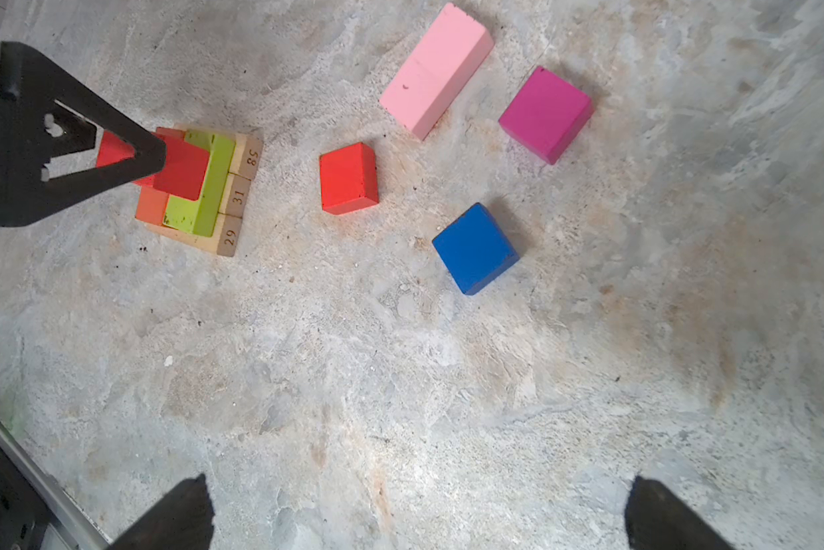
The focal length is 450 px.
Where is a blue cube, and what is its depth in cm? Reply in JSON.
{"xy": [476, 251], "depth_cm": 20.7}
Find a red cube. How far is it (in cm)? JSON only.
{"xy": [347, 167], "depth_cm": 24.5}
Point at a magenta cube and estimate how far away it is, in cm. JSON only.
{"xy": [547, 112], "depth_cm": 20.1}
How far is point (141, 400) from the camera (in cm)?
31.6
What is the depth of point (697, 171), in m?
0.184
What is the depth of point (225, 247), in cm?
28.7
